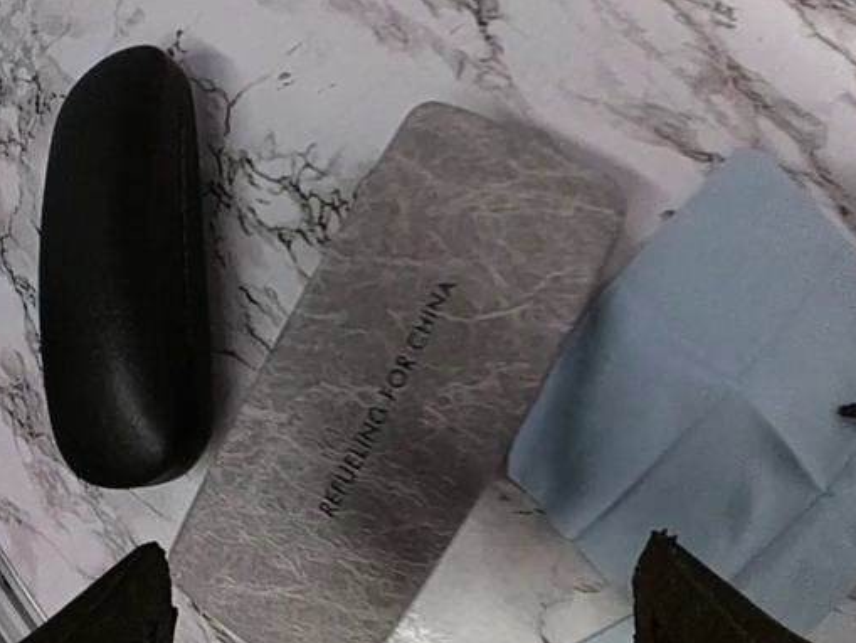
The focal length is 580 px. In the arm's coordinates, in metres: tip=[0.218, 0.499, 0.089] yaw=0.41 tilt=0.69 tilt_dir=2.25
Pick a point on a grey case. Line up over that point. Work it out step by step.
Grey case: at (391, 394)
Going straight down, the gripper lands at: (441, 535)
Offset right in the picture ≈ -0.012 m
Offset up in the picture ≈ 0.036 m
Picture right, in the arm's axes = (cos(yaw), sin(yaw)) = (cos(0.41), sin(0.41)) = (0.917, 0.399)
Picture up, in the arm's axes = (-sin(yaw), cos(yaw)) = (-0.399, 0.917)
Move = offset right × picture right + offset up × picture up = -0.012 × (0.917, 0.399) + 0.036 × (-0.399, 0.917) = (-0.025, 0.028) m
New position = tip + move = (0.218, 0.499) + (-0.025, 0.028) = (0.193, 0.527) m
Distance to move = √((-0.025)² + 0.028²) = 0.038 m
Lined up already (within 0.02 m)? 0.038 ≥ 0.02, so no
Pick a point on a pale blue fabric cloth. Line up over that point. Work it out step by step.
Pale blue fabric cloth: at (683, 418)
Going straight down, the gripper lands at: (441, 535)
Offset right in the picture ≈ 0.069 m
Offset up in the picture ≈ 0.026 m
Picture right, in the arm's axes = (cos(yaw), sin(yaw)) = (cos(0.41), sin(0.41)) = (0.917, 0.399)
Picture up, in the arm's axes = (-sin(yaw), cos(yaw)) = (-0.399, 0.917)
Move = offset right × picture right + offset up × picture up = 0.069 × (0.917, 0.399) + 0.026 × (-0.399, 0.917) = (0.053, 0.051) m
New position = tip + move = (0.218, 0.499) + (0.053, 0.051) = (0.271, 0.550) m
Distance to move = √(0.053² + 0.051²) = 0.074 m
Lined up already (within 0.02 m)? 0.074 ≥ 0.02, so no
